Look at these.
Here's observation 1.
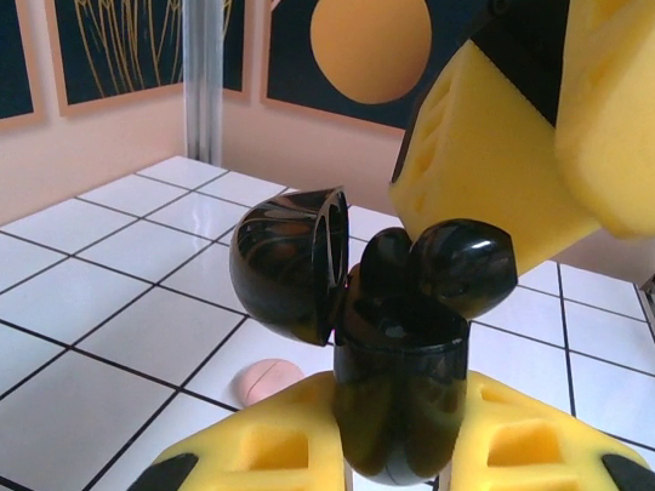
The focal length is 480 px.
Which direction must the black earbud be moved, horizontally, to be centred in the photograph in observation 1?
Left
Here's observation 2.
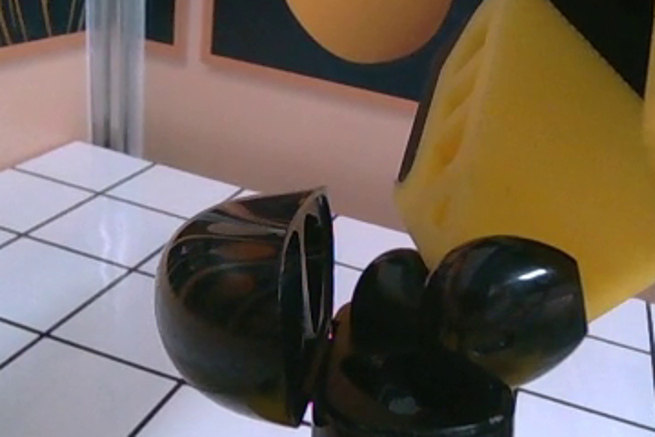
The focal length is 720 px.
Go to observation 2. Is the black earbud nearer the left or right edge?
Right
